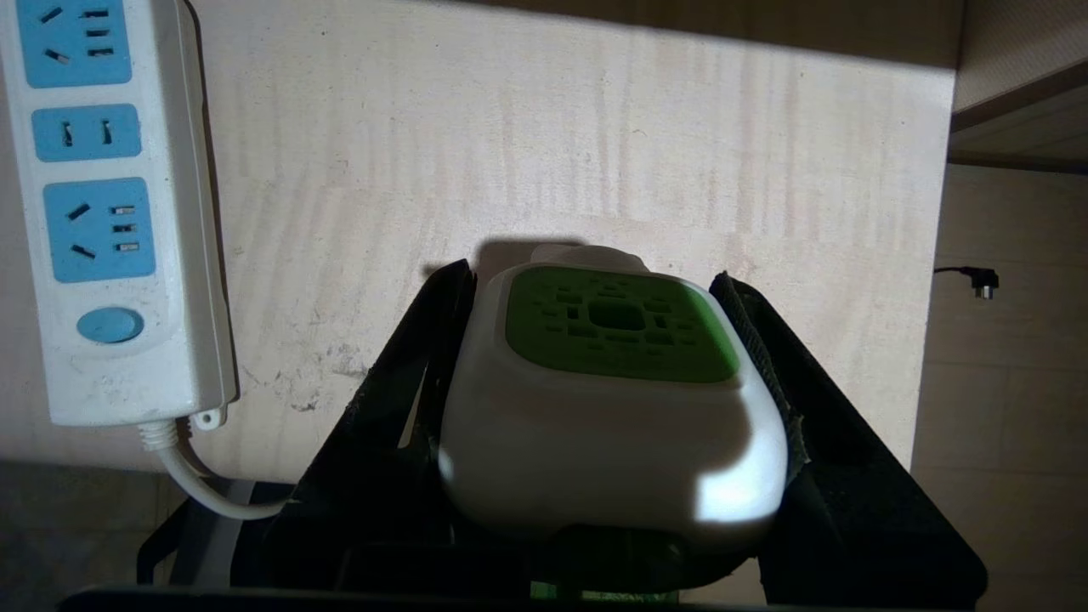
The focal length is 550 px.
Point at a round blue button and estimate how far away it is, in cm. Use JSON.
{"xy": [111, 325], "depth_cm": 19.8}
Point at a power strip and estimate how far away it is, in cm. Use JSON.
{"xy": [99, 56], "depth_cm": 19.8}
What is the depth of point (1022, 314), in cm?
107.6
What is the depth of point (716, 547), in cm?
7.5
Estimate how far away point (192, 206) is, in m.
0.213
